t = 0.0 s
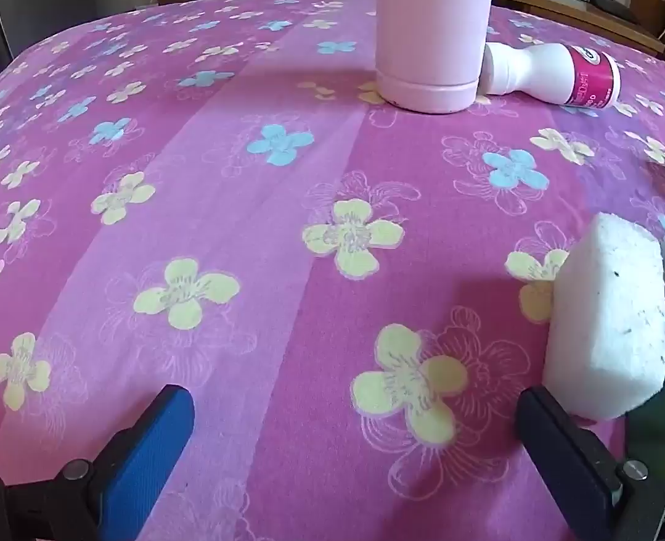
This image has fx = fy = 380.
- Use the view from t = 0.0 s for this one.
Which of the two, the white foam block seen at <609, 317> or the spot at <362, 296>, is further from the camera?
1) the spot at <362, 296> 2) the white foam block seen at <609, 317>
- 1
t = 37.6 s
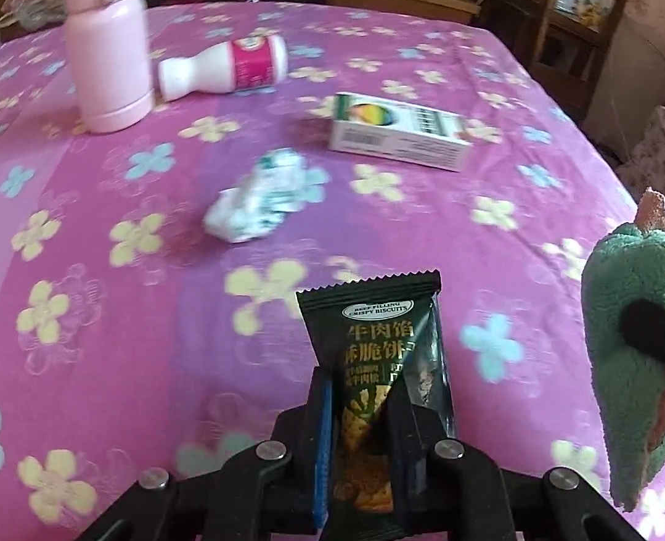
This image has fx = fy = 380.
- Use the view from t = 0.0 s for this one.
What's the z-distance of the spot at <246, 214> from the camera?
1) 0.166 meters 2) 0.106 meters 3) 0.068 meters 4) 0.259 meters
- 1
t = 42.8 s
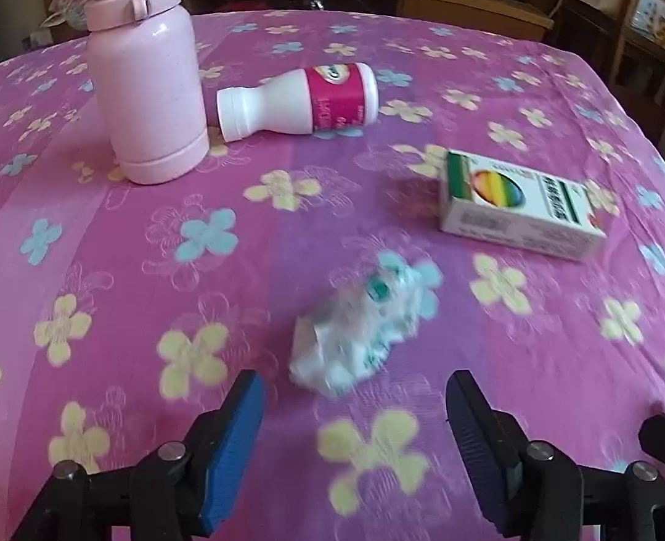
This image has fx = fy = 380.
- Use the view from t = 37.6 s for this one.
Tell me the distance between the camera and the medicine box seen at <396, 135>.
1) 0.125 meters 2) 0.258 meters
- 2
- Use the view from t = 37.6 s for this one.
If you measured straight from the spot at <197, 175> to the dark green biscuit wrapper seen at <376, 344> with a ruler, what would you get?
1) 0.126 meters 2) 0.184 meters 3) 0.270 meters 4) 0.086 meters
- 2
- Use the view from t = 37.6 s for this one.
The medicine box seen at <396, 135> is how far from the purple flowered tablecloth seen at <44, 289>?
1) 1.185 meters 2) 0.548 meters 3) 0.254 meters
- 3
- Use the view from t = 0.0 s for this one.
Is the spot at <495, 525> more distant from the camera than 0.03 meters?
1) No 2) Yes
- 2
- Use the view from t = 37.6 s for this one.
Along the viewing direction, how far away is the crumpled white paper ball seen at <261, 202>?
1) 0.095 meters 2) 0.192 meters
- 2
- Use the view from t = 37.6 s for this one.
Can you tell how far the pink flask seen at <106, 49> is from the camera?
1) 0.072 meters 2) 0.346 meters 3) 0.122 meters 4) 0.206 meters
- 4
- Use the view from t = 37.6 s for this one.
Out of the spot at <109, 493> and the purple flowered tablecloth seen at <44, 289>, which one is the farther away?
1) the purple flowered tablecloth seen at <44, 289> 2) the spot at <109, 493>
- 1
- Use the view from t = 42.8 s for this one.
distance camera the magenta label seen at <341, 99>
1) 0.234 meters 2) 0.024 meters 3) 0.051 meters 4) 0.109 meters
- 1
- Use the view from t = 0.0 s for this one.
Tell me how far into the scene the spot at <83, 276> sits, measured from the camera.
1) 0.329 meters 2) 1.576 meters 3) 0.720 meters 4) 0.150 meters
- 4
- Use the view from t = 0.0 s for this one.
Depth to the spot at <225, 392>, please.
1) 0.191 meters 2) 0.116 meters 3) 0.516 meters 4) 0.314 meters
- 2
